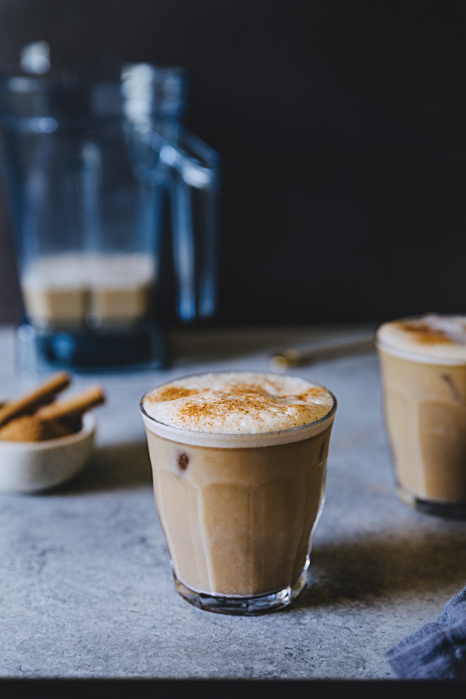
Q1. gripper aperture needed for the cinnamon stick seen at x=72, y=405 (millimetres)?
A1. 12 millimetres

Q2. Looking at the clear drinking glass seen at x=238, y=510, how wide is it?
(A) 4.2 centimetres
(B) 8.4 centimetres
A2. B

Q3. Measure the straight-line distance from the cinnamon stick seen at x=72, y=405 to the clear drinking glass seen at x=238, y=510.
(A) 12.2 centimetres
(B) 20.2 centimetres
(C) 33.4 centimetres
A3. B

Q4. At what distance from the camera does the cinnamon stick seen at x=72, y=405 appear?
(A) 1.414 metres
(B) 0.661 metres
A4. B

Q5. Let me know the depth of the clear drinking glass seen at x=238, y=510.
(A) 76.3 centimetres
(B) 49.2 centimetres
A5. B

